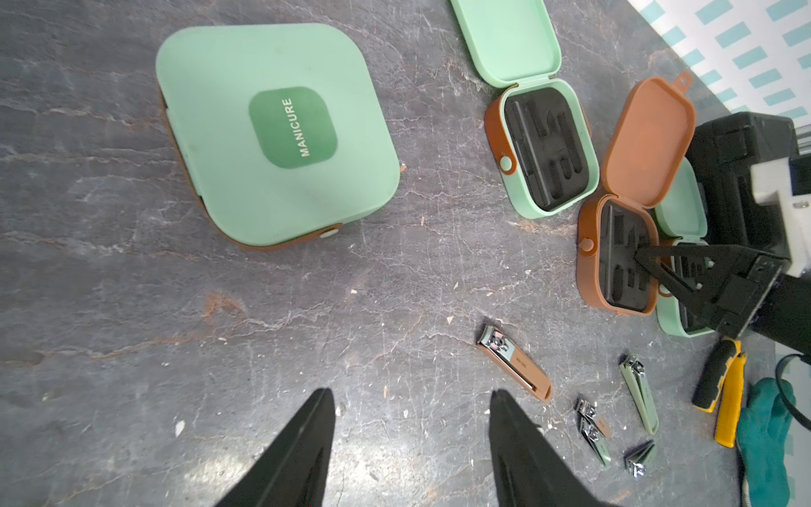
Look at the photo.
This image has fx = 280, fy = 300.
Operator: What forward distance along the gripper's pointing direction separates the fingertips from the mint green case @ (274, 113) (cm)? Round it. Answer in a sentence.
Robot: Looking down the gripper's axis, the fingertips are behind the mint green case @ (274, 113) by 10 centimetres.
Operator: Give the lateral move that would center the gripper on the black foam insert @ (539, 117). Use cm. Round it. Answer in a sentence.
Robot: Laterally, the black foam insert @ (539, 117) lies away from the gripper tips by 12 centimetres right.
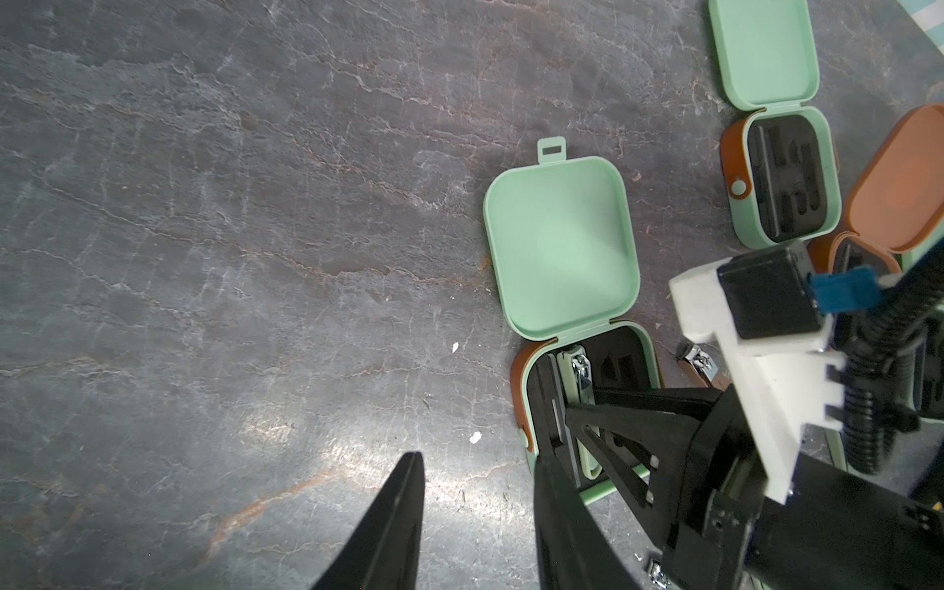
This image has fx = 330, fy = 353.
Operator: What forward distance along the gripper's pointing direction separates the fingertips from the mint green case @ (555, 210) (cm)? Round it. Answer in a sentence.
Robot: Looking down the gripper's axis, the fingertips are behind the mint green case @ (555, 210) by 17 centimetres.
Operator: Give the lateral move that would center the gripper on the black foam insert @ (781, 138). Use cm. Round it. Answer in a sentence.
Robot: Laterally, the black foam insert @ (781, 138) lies away from the gripper tips by 27 centimetres right.
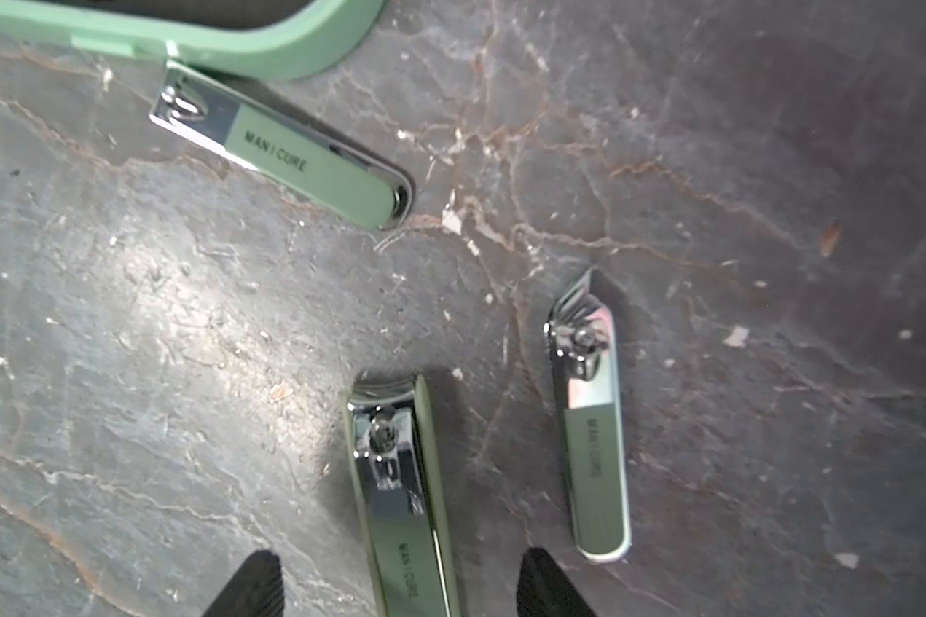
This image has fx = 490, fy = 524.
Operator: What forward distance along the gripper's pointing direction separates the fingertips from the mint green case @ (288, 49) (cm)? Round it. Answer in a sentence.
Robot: Looking down the gripper's axis, the fingertips are behind the mint green case @ (288, 49) by 4 centimetres.
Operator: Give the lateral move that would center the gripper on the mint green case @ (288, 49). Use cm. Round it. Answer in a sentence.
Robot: Laterally, the mint green case @ (288, 49) lies away from the gripper tips by 2 centimetres left.
